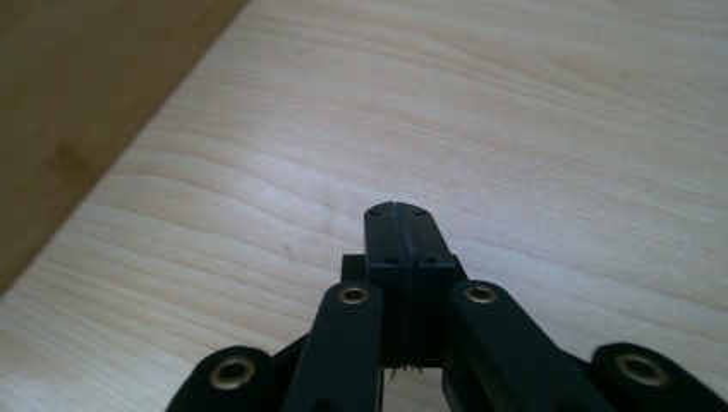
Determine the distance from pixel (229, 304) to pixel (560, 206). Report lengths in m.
Around 0.129 metres.
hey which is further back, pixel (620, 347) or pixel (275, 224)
Pixel (275, 224).
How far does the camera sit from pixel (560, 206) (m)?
Around 0.143 metres.
